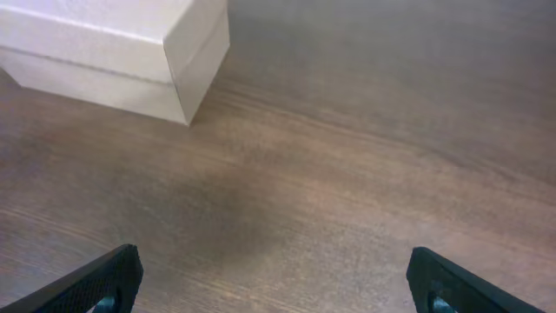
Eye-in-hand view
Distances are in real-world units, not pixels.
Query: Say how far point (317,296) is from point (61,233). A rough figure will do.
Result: ~8 inches.
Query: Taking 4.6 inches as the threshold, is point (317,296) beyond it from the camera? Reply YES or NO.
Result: YES.
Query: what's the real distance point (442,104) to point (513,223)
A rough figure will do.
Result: ~6 inches.
